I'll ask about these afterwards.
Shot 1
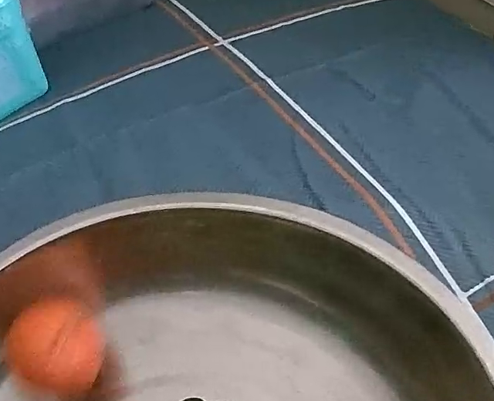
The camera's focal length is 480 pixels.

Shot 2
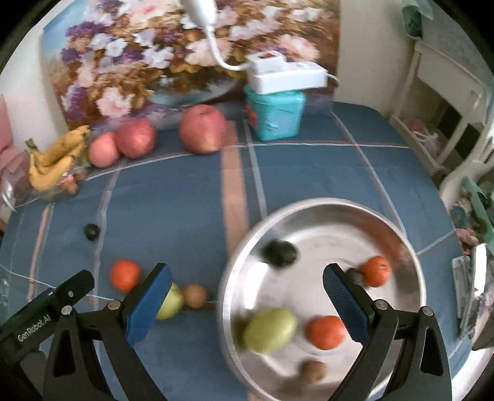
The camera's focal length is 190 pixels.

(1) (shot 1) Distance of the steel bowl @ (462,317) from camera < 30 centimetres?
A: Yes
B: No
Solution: A
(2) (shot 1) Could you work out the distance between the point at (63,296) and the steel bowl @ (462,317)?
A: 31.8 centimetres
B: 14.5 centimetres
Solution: B
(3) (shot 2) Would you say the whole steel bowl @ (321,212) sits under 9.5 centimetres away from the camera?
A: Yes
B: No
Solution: B
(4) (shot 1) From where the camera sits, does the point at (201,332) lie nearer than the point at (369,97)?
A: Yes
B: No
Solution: A
